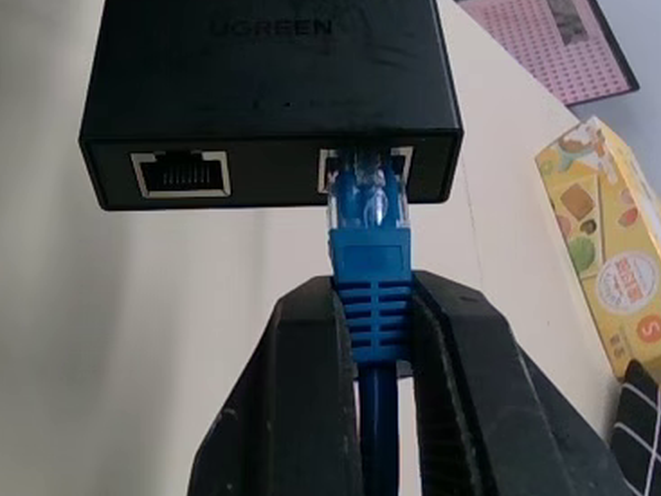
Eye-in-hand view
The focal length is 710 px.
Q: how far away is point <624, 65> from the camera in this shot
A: about 0.924m
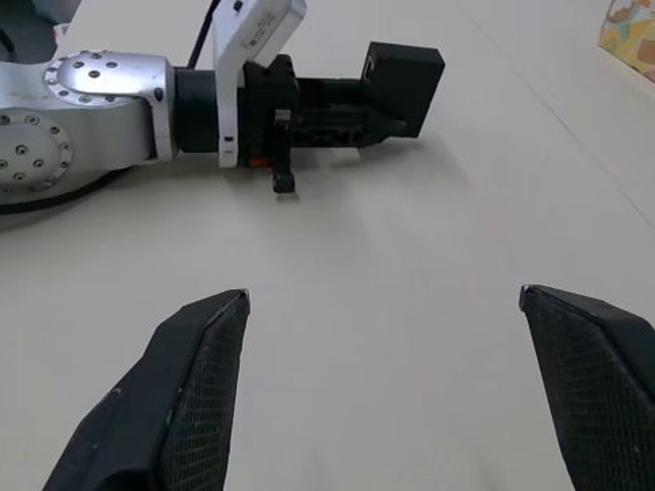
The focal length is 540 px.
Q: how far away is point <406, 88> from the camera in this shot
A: about 0.324m
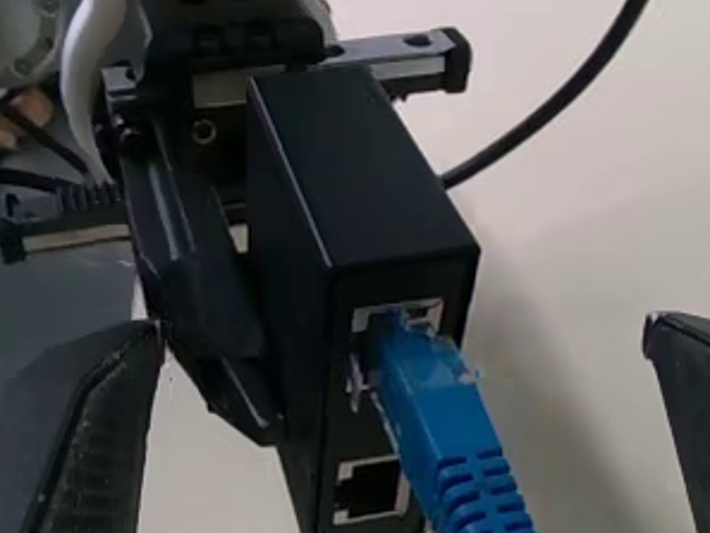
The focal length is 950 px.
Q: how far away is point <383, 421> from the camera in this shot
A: about 0.125m
